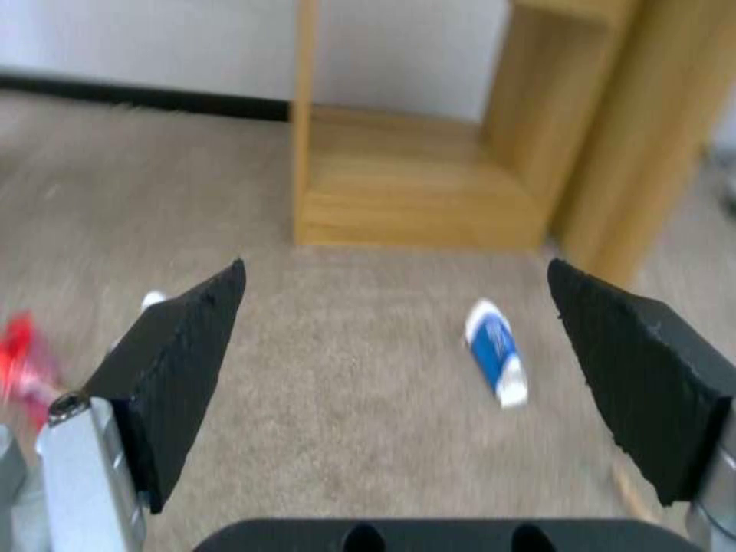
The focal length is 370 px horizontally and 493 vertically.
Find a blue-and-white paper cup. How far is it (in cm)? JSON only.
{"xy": [497, 361], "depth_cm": 57.7}
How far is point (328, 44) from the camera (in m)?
1.037
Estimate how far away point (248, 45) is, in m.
1.012
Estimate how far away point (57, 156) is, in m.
0.831
